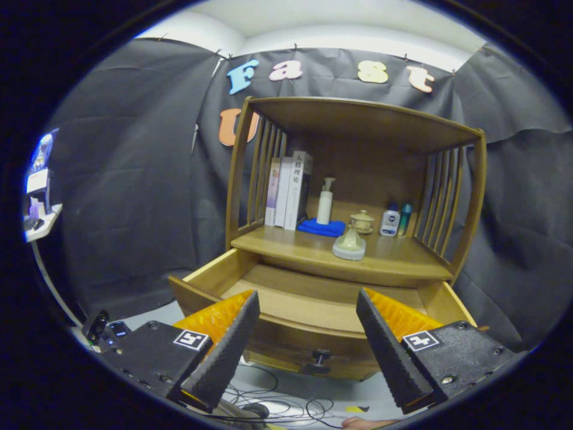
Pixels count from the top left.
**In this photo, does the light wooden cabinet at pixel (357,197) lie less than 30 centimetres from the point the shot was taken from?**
No.

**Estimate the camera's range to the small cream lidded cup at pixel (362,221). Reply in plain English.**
The depth of the small cream lidded cup at pixel (362,221) is 58 centimetres.

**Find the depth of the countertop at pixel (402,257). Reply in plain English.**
Relative to the camera, the countertop at pixel (402,257) sits at a depth of 40 centimetres.

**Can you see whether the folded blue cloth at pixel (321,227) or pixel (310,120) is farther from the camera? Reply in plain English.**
Looking at the folded blue cloth at pixel (321,227) and pixel (310,120), the one further back is the folded blue cloth at pixel (321,227).

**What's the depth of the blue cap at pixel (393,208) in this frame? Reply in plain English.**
The distance from the camera to the blue cap at pixel (393,208) is 59 centimetres.

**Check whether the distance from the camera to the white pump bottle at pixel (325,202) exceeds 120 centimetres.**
No.

